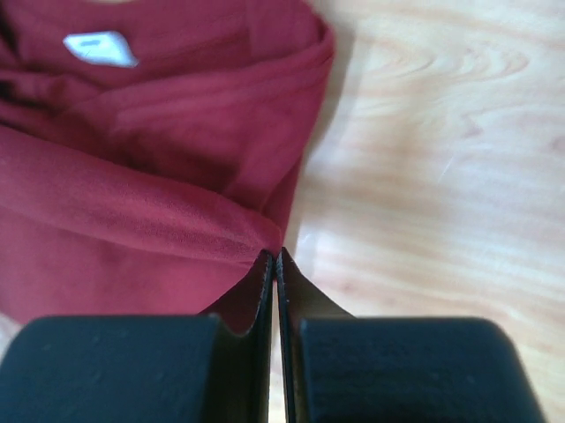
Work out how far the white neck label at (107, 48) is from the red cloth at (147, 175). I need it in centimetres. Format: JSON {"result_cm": 6.8}
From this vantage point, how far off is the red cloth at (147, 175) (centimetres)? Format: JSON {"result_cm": 16.0}
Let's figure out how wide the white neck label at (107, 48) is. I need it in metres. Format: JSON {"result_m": 0.017}
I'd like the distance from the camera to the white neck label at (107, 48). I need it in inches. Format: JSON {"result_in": 6.6}
